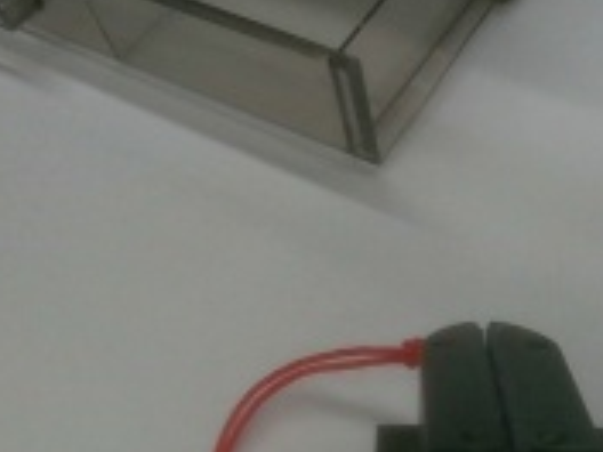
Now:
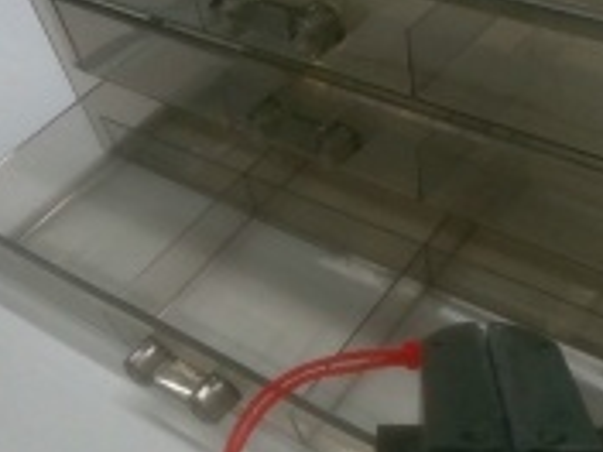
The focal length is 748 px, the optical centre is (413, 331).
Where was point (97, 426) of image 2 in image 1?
out of view
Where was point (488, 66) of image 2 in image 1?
out of view
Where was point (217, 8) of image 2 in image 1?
out of view
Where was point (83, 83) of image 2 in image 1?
out of view
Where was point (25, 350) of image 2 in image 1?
out of view
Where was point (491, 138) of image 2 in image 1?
out of view
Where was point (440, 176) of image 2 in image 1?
out of view
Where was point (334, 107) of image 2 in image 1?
out of view
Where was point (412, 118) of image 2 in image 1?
out of view
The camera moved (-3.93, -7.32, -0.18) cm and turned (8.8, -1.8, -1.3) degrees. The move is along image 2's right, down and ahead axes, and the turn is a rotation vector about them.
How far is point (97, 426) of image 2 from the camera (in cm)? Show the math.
Match in image 1: out of view, so can't triangulate
Estimated depth: about 21.9 cm
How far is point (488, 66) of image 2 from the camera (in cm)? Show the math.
Match in image 1: out of view, so can't triangulate
Estimated depth: about 16.4 cm
